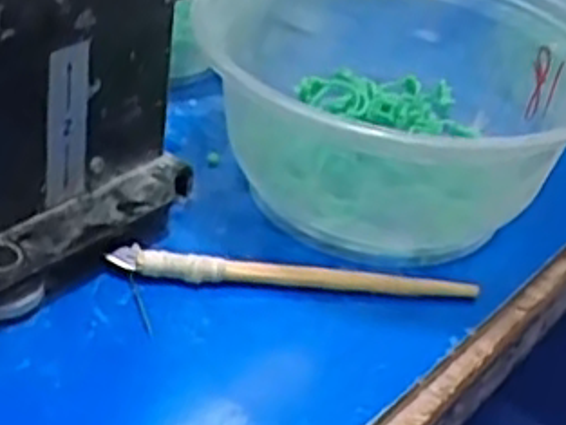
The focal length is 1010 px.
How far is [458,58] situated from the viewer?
385 millimetres

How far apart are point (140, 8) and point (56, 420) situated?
118 millimetres

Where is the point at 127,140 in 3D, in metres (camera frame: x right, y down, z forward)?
(-0.049, -0.023, 0.318)

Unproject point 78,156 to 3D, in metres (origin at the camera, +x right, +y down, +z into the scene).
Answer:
(-0.061, -0.017, 0.301)

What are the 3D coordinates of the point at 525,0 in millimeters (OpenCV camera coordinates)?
(86, -75, 372)

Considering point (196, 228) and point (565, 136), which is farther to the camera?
point (196, 228)

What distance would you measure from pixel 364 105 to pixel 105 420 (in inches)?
6.29

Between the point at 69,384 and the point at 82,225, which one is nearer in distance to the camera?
the point at 69,384

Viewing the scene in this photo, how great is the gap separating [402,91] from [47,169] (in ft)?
0.493

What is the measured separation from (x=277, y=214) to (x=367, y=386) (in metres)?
0.074

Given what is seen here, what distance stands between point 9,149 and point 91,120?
0.097ft

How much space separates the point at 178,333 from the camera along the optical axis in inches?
11.37

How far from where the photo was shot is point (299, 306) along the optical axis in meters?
0.308

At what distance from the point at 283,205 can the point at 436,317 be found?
6.0cm

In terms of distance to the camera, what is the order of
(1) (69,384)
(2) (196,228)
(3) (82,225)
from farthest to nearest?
(2) (196,228) > (3) (82,225) > (1) (69,384)

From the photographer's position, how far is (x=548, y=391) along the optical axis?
17.83 inches

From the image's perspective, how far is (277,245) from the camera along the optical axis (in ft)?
1.083

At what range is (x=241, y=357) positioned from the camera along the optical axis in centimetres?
28.5

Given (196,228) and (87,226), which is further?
(196,228)

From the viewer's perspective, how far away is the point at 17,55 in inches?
10.22

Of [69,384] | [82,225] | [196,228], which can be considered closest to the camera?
[69,384]

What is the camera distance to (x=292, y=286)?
31.1cm

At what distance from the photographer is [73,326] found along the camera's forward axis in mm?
286
